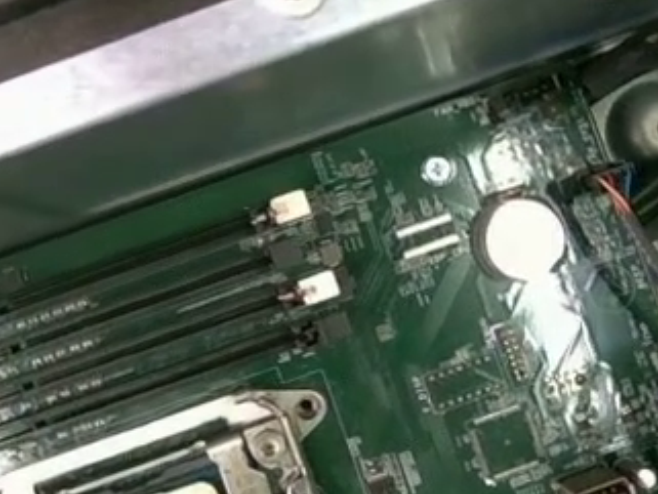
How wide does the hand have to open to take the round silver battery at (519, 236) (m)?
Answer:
Roughly 0.024 meters
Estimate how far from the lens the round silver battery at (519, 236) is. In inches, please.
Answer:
Roughly 8.1 inches
